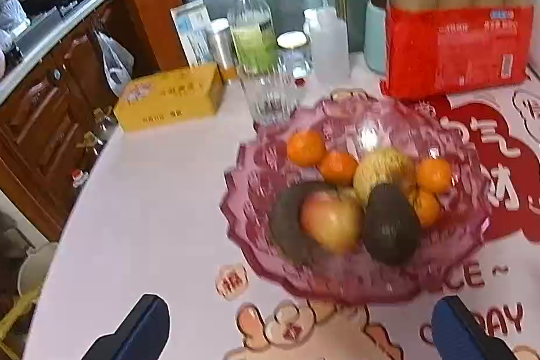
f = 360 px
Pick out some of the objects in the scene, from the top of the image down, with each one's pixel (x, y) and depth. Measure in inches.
yellow cardboard box: [175, 96], 21.5 in
clear drinking glass: [271, 97], 20.8 in
pink glass fruit bowl: [357, 125], 17.4 in
red yellow apple: [334, 220], 13.1 in
dark green avocado: [285, 230], 13.4 in
dark green avocado: [392, 232], 12.4 in

